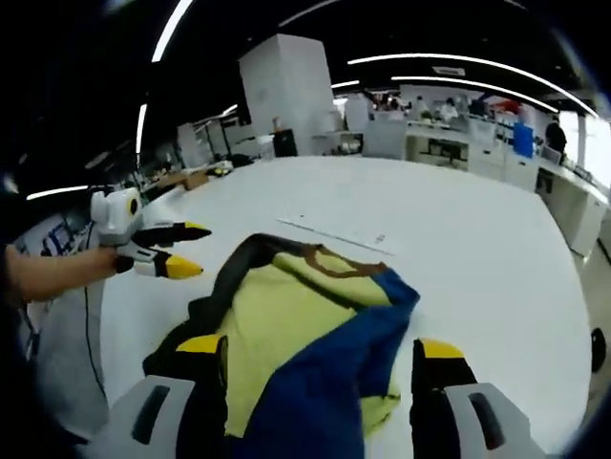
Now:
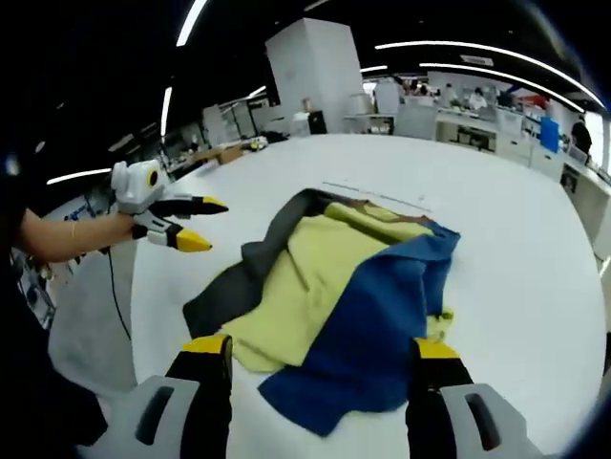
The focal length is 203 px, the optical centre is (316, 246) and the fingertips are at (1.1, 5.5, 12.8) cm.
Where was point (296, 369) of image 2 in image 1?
[239, 439]
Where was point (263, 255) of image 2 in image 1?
[208, 316]
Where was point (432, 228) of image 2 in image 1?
[387, 285]
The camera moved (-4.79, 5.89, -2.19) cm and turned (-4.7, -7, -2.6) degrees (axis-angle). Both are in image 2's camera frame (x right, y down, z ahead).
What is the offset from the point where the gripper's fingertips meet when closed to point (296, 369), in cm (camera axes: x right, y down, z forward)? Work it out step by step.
Match in image 1: (239, 439)
Lens distortion: too large to triangulate
Depth by eye ≈ 16.7 cm
Right of the camera ≈ -1.9 cm
Down from the camera ≈ 11.7 cm
Offset = (right, down, depth) - fingertips = (-1.9, 11.7, 16.7) - (1.1, 5.5, 12.8) = (-3.0, 6.2, 3.9) cm
Would closing now pinch that exact spot? no
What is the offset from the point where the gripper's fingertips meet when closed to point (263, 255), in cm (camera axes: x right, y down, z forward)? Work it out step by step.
Match in image 1: (208, 316)
Lens distortion: too large to triangulate
Depth by eye ≈ 28.6 cm
Right of the camera = (x - centre x) * depth / focal length = (263 - 316) * 28.6 / 203 = -7.5 cm
Down from the camera = (y - centre y) * depth / focal length = (255 - 246) * 28.6 / 203 = 1.3 cm
Offset = (right, down, depth) - fingertips = (-7.5, 1.3, 28.6) - (1.1, 5.5, 12.8) = (-8.6, -4.2, 15.8) cm
Would closing now pinch that exact spot? no
